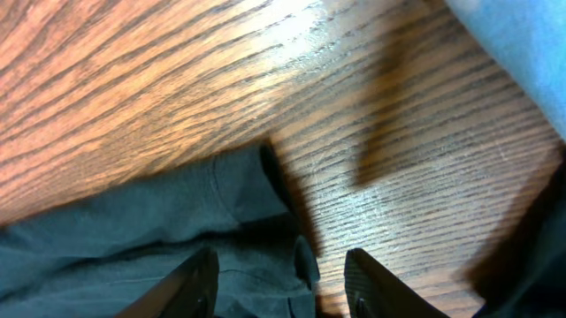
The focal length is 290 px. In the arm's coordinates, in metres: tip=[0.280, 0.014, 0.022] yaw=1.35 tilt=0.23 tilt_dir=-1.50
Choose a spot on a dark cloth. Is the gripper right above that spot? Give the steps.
Dark cloth: at (87, 254)
Where the gripper would land: (294, 213)
Gap right in the image ~ -0.116 m
Gap up in the image ~ -0.049 m
Image right, in the arm's axes = (cos(yaw), sin(yaw)) = (cos(1.35), sin(1.35)) = (0.219, 0.976)
Image up, in the arm's axes = (-sin(yaw), cos(yaw)) = (-0.976, 0.219)
Move = gap right * image right + gap up * image up = -0.116 * (0.219, 0.976) + (-0.049) * (-0.976, 0.219) = (0.022, -0.124) m
New position = tip + move = (0.280, 0.014) + (0.022, -0.124) = (0.302, -0.110) m
Distance to move = sqrt(0.022**2 + (-0.124)**2) = 0.126 m
Lined up (within 0.02 m)? 0.126 >= 0.02, so no
